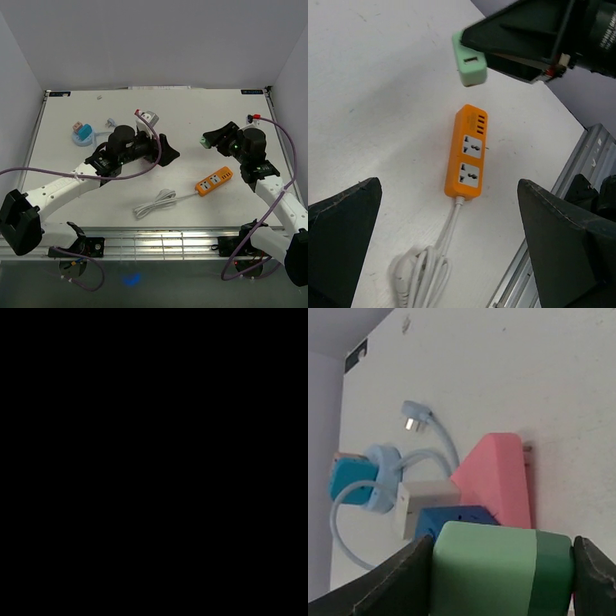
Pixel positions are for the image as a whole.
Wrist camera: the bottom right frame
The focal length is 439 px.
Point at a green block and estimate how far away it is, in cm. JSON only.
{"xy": [484, 605], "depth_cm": 13.7}
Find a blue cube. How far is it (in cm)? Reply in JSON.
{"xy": [466, 513], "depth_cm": 38.5}
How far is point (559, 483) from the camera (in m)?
0.395
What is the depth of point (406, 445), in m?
0.631
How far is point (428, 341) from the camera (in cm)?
61.9
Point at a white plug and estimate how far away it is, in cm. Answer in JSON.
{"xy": [423, 497], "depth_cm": 42.0}
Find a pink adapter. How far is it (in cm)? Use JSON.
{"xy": [495, 475], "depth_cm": 39.1}
